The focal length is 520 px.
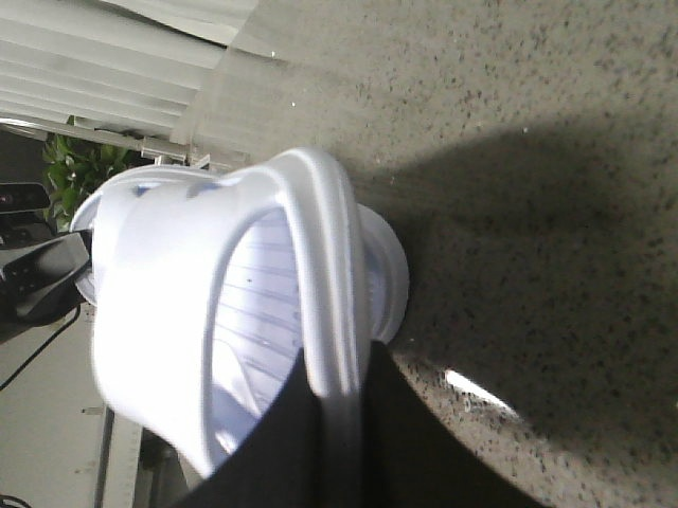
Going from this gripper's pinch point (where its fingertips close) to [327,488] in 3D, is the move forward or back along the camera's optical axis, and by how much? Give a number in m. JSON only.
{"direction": "back", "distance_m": 0.053}

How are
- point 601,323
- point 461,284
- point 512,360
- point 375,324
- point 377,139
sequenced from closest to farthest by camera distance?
1. point 601,323
2. point 512,360
3. point 461,284
4. point 375,324
5. point 377,139

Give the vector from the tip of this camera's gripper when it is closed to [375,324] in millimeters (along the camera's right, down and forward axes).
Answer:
(14, 6, 122)

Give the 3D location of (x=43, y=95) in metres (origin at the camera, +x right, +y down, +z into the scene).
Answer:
(-0.745, -0.367, 1.303)

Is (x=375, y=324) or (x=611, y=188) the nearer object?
(x=611, y=188)

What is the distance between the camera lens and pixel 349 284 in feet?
0.325

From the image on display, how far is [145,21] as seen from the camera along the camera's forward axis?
0.885 m

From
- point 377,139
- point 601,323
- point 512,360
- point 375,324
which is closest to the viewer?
point 601,323

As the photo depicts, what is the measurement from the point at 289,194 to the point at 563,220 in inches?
4.19

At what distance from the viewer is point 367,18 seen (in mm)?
356

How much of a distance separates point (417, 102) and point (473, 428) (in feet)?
0.538

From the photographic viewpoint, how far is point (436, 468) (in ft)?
0.224

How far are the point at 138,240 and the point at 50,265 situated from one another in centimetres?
23.6

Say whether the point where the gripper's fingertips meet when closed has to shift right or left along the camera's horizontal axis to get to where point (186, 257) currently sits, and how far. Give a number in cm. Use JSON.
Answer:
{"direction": "left", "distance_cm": 4.2}

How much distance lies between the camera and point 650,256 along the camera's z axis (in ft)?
0.476

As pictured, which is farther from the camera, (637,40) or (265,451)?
(637,40)

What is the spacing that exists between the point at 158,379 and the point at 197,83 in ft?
3.383

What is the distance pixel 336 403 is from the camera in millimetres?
88

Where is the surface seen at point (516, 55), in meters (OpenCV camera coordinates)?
(0.070, -0.076, 0.211)

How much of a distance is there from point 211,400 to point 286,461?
0.199 ft

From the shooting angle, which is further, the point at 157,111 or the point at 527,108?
the point at 157,111

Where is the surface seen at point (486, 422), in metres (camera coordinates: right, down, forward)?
(0.052, 0.066, 0.190)

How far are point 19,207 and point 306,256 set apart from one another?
1.298 feet

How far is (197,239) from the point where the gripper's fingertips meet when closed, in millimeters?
54

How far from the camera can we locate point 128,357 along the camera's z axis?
153mm

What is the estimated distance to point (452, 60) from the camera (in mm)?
251

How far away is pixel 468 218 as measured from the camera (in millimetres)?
219
